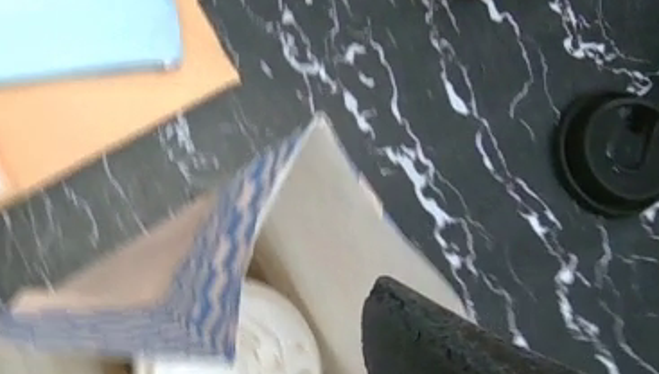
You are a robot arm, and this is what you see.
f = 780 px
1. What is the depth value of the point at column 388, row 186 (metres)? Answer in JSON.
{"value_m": 0.536}
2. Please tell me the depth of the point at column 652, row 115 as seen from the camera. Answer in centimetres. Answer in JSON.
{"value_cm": 58.5}
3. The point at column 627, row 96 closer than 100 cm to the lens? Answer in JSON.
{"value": true}
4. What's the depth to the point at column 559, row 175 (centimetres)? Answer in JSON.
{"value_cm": 57.9}
